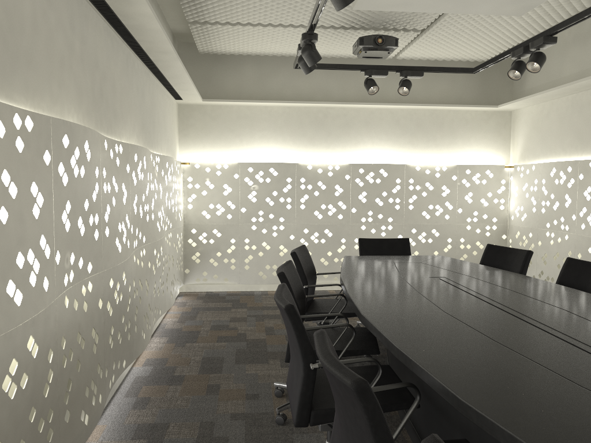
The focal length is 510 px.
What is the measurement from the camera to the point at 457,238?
5.68 metres

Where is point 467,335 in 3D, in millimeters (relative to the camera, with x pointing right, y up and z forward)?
(598, -397, 1775)

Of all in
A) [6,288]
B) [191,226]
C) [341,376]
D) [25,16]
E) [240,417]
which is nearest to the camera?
[341,376]

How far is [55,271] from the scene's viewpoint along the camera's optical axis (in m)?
1.84

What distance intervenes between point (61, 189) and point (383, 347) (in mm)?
2580

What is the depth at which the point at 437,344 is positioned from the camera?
1.68m

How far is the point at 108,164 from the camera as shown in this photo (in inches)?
101

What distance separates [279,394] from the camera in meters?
2.82

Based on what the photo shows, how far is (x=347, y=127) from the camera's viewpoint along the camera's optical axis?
5623 mm

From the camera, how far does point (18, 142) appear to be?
5.51ft

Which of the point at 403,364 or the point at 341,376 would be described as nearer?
the point at 341,376

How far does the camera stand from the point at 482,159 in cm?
578

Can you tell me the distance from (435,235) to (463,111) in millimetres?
1428

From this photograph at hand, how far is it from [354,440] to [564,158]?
4.44 meters

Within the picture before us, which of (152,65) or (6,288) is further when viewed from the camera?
(152,65)

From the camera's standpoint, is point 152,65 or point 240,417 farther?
point 152,65

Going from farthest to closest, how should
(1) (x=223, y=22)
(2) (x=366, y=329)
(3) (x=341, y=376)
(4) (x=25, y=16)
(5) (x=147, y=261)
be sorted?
(1) (x=223, y=22) → (5) (x=147, y=261) → (2) (x=366, y=329) → (4) (x=25, y=16) → (3) (x=341, y=376)

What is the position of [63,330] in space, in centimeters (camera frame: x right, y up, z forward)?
(-88, -41, 193)

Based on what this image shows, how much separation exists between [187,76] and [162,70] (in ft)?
0.85

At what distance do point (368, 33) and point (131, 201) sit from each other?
8.61 feet

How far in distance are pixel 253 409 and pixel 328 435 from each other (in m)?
0.74

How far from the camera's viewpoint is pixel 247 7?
151 inches

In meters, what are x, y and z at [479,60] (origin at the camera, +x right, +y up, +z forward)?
(1.94, 1.69, 5.40)
